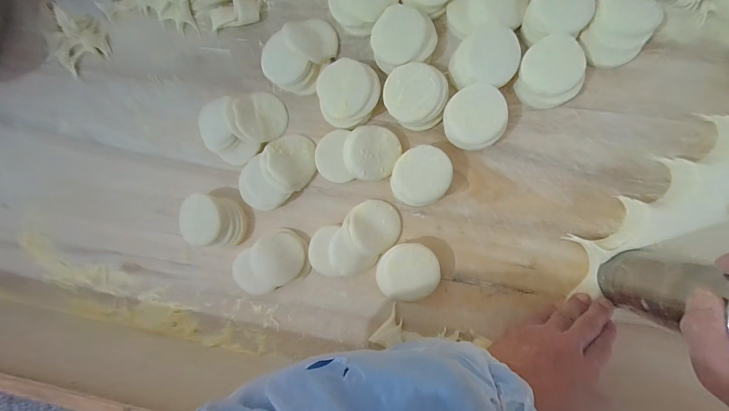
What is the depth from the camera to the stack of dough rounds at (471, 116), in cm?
35.2
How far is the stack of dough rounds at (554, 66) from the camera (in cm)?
34.7
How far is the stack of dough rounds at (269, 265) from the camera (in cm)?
38.1
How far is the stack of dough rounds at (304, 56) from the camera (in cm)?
36.3
